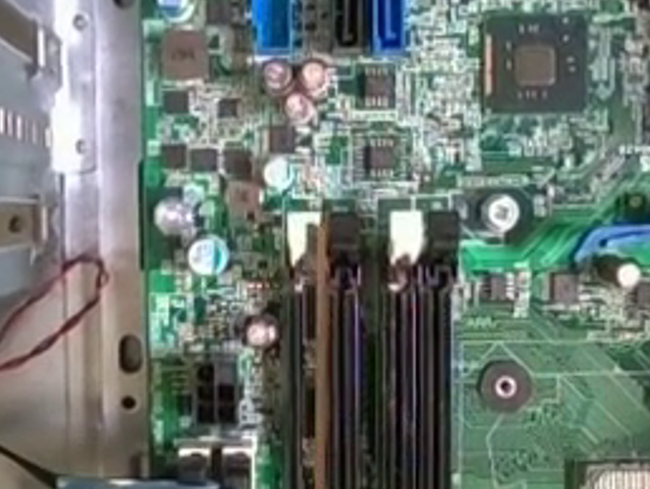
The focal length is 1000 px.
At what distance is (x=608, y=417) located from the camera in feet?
0.753

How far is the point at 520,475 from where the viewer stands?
0.750 ft

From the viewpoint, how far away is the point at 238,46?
0.220 m

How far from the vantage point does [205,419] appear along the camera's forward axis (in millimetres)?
218

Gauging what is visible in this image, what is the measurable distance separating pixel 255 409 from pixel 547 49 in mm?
102

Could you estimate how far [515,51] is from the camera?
224 millimetres

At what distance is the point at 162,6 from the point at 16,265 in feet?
0.212

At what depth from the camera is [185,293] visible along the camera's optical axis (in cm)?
22.1

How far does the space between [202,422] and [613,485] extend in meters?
0.094

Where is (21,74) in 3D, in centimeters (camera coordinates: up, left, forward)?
(3.3, 5.8, 18.8)

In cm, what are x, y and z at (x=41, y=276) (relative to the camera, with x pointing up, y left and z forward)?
(-0.7, 6.2, 21.4)

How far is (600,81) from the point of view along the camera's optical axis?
0.226m

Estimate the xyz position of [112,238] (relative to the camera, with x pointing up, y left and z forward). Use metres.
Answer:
(0.001, 0.050, 0.231)

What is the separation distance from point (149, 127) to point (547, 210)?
90 millimetres

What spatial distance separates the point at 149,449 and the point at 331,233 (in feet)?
0.213

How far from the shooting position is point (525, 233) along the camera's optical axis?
22.7 cm

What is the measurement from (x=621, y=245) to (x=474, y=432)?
2.08 inches

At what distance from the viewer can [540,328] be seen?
228 millimetres
